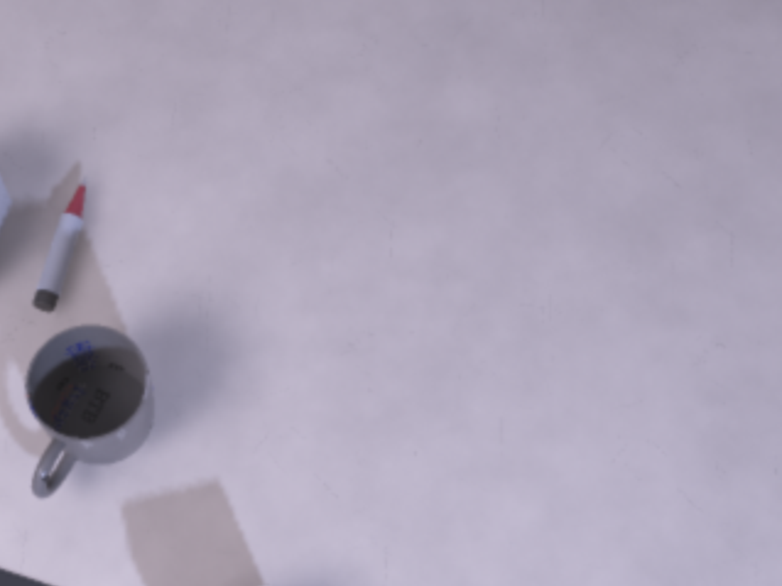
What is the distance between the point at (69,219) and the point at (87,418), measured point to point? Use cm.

14.8 cm

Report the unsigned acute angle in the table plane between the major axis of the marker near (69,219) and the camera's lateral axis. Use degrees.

78°

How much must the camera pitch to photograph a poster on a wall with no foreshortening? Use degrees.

66°

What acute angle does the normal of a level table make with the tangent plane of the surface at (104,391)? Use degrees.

90°

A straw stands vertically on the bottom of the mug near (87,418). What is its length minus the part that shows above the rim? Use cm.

6.3 cm

